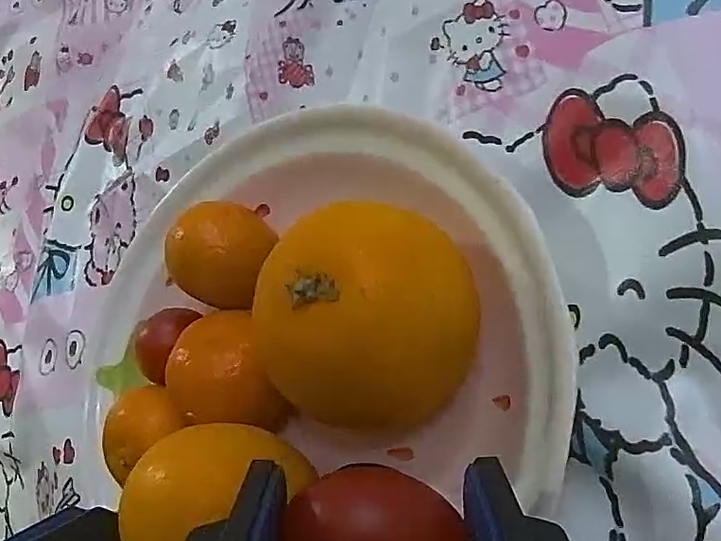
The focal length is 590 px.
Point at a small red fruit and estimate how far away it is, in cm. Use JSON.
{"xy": [156, 337], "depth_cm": 20.8}
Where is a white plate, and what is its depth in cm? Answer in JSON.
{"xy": [298, 162], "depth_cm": 20.2}
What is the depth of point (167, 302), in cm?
23.2
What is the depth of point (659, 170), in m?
0.130
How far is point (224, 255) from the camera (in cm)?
18.8
